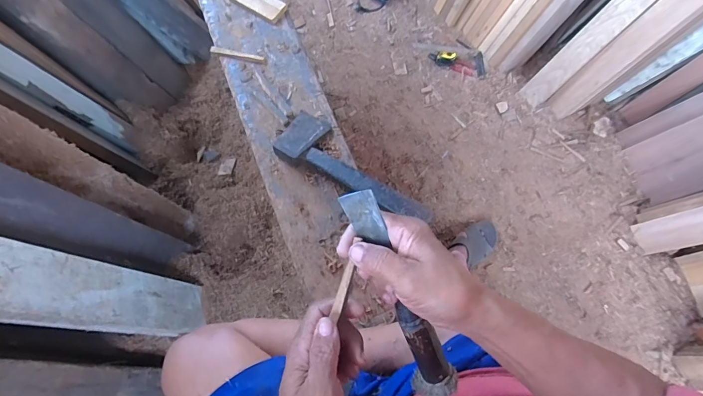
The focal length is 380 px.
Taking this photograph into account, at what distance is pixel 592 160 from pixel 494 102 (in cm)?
40.4

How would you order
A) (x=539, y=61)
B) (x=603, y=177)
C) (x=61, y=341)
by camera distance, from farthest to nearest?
(x=539, y=61)
(x=603, y=177)
(x=61, y=341)

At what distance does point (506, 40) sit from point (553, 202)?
0.626 m

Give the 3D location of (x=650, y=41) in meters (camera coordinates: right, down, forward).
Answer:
(0.879, -0.460, 1.119)

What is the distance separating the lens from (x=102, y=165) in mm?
904

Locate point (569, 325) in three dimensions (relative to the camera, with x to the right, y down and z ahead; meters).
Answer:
(0.701, 0.410, 1.223)

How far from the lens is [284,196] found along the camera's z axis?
0.722 meters

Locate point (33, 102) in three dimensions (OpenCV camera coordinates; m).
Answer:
(-0.768, -0.230, 0.918)

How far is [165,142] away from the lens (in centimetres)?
122.5

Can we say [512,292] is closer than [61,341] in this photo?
No

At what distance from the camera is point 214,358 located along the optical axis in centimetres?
52.6

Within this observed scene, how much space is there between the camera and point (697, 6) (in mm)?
1025

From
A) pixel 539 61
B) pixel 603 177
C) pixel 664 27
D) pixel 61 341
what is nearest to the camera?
pixel 61 341

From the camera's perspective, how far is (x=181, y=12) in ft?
4.425

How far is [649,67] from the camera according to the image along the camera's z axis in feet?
4.332

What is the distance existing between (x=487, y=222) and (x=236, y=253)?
838 millimetres

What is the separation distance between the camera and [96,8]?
1.084 m

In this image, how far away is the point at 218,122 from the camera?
1.359 m

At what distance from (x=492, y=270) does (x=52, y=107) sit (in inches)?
53.28

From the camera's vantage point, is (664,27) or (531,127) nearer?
(664,27)

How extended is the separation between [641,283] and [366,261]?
4.275 feet

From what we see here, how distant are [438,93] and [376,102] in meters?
0.242

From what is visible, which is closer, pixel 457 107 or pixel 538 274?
pixel 538 274
